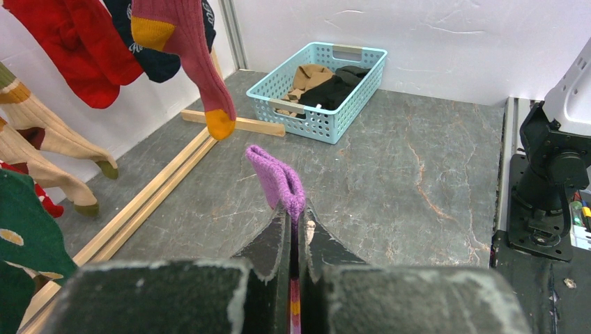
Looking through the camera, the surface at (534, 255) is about 0.389 meters away.
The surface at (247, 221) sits 0.483 meters from the camera.
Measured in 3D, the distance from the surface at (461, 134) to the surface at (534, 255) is 0.267 meters.
